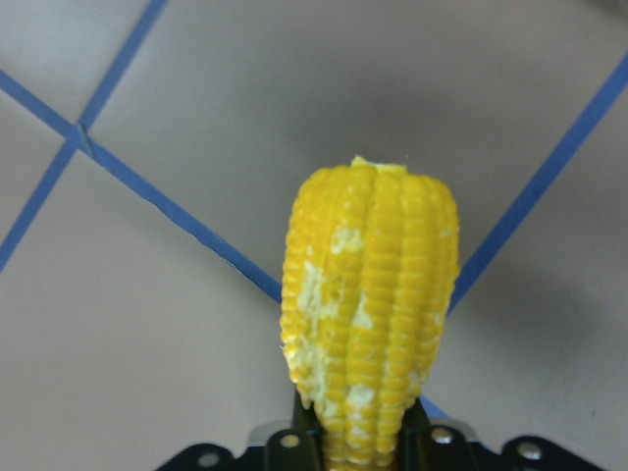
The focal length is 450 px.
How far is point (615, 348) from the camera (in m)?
0.245
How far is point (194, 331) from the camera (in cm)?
28.0
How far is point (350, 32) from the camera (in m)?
0.258
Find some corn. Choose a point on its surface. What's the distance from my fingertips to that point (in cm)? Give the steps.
Where the fingertips would meet: pixel (352, 400), depth ≈ 16.0 cm
Corn: pixel (371, 262), depth ≈ 11.3 cm
Ahead = object depth - fingertip depth = 11.3 - 16.0 = -4.7 cm
Right of the fingertips ≈ 0.1 cm
Down from the fingertips ≈ -5.1 cm
Total distance = √(ahead² + right² + down²) = √((-4.7)² + 0.1² + (-5.1)²) = 6.9 cm
